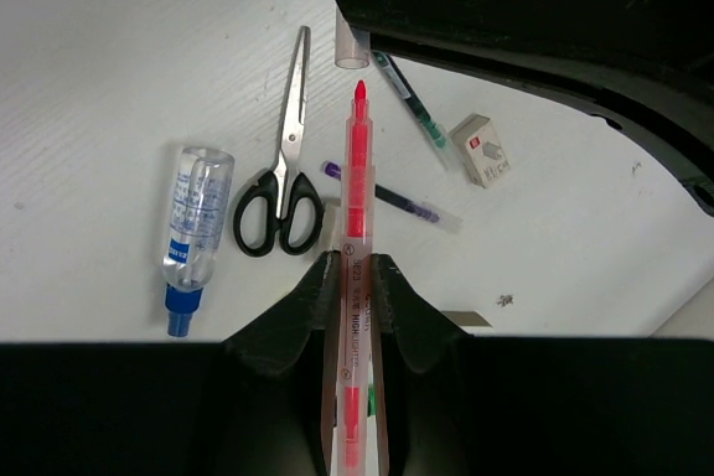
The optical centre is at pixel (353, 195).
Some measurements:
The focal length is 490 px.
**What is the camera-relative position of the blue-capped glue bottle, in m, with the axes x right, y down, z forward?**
(-0.088, -0.006, 0.285)

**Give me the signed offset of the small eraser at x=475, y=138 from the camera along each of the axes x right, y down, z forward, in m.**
(0.094, -0.044, 0.379)

